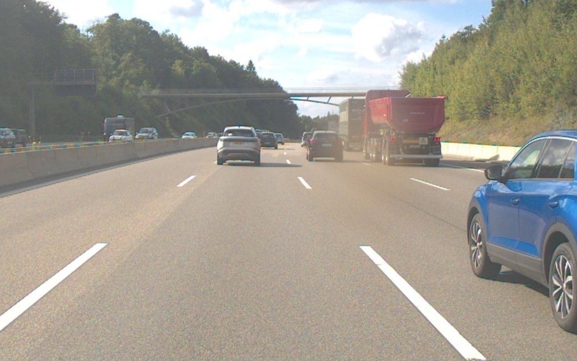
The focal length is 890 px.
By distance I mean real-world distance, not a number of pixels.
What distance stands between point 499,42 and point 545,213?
74639mm

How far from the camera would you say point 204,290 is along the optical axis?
28.4 feet

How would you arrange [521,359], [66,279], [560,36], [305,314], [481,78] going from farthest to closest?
[481,78]
[560,36]
[66,279]
[305,314]
[521,359]

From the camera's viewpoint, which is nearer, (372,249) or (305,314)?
(305,314)

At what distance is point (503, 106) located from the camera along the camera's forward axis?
6954cm

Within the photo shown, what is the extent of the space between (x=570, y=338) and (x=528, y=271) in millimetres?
1491

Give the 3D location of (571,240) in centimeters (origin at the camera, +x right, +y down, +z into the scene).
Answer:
(219, 44, 701)

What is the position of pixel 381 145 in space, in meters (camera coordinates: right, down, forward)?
(4.59, -1.62, 44.07)

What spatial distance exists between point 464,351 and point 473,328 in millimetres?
731

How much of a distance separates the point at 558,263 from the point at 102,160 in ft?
100

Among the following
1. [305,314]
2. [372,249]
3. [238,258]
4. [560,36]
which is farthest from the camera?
[560,36]

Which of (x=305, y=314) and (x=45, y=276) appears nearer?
(x=305, y=314)

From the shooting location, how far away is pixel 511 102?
225 feet

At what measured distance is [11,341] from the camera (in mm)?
6548

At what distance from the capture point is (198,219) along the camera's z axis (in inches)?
602

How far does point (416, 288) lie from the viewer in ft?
29.1

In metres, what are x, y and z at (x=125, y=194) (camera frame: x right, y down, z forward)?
(-3.85, 0.30, 20.99)

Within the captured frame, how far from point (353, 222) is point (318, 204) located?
3.51 meters

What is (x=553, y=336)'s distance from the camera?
273 inches

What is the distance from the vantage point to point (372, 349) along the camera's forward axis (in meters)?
6.44

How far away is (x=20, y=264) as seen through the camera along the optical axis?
10.0 metres

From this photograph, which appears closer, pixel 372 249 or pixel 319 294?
pixel 319 294

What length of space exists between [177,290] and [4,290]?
166cm
